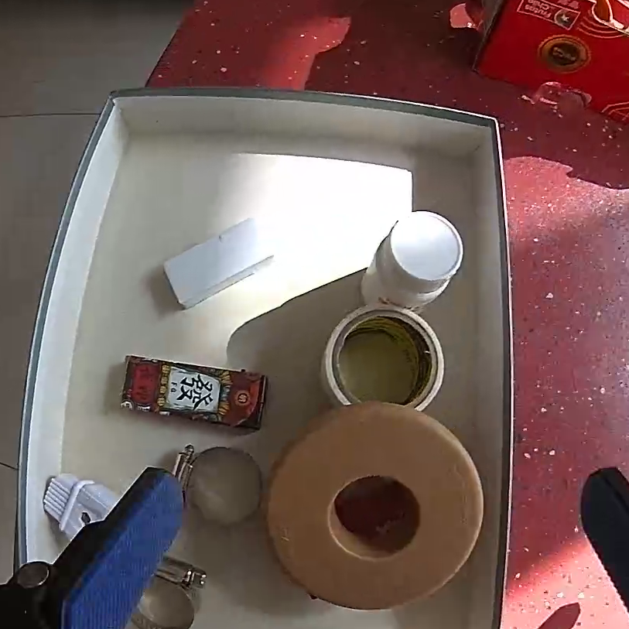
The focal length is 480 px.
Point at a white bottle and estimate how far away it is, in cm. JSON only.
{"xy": [416, 258], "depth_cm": 17.2}
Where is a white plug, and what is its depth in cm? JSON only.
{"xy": [72, 502], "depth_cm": 16.7}
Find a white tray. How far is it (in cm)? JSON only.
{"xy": [493, 305], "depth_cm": 21.4}
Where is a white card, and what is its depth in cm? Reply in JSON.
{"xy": [219, 274], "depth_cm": 20.7}
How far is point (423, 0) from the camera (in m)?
0.293
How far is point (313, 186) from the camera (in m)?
0.236
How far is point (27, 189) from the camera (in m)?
0.761
